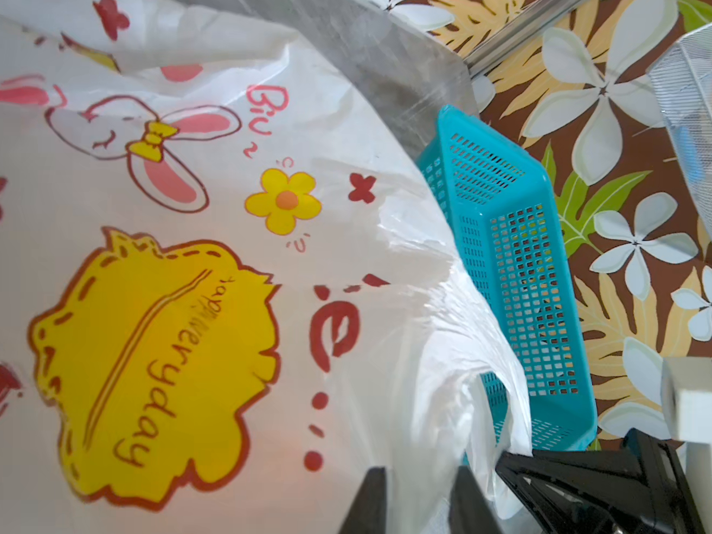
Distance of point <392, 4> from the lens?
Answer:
53.9 cm.
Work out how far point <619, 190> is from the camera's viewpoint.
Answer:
51.7 cm.
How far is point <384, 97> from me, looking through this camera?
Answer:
46.8 cm.
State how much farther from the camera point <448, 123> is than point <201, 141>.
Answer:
16.2 cm.
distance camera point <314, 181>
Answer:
19.8 cm.
